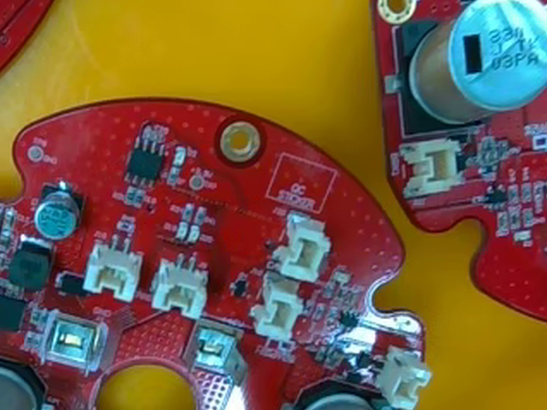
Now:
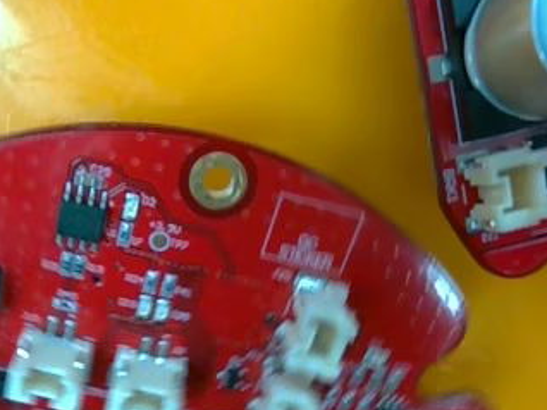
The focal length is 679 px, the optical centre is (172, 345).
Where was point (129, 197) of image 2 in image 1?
[179, 149]
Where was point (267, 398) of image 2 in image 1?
[265, 302]
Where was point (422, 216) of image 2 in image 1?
[374, 190]
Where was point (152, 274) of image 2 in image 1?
[189, 206]
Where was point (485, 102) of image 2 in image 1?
[421, 109]
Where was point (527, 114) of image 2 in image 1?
[447, 119]
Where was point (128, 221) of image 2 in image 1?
[176, 166]
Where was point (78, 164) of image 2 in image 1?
[146, 124]
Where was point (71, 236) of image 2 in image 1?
[136, 175]
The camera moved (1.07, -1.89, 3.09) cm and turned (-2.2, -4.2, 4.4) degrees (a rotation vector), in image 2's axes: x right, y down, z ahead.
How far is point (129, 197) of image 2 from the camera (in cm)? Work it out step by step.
In image 1: (179, 149)
Lens distortion: small
Without the rotation = (179, 149) rotated by (2.2, 4.2, -4.4) degrees = (213, 118)
Shift in x = 213 − 129 = 84 px
Pixels from centre = 213 − 172 = 41 px
Depth = (focal length × move right − pixels from centre × move ahead) ÷ shift = (679 × 1.07 − 41 × 3.09) ÷ 84 = (726.53 − 126.69) ÷ 84 = 599.84 ÷ 84 = 7.1 cm
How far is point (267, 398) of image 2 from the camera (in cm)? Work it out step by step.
In image 1: (265, 302)
Lens distortion: small
Without the rotation = (265, 302) rotated by (2.2, 4.2, -4.4) degrees = (312, 266)
Shift in y = 266 − 398 = -132 px
Pixels from centre = 266 − 345 = -79 px
Depth = (focal length × move down − pixels from centre × move ahead) ÷ shift = (679 × (-1.89) − (-79) × 3.09) ÷ (-132) = (-1283.31 − (-244.11)) ÷ (-132) = -1039.2 ÷ (-132) = 7.9 cm
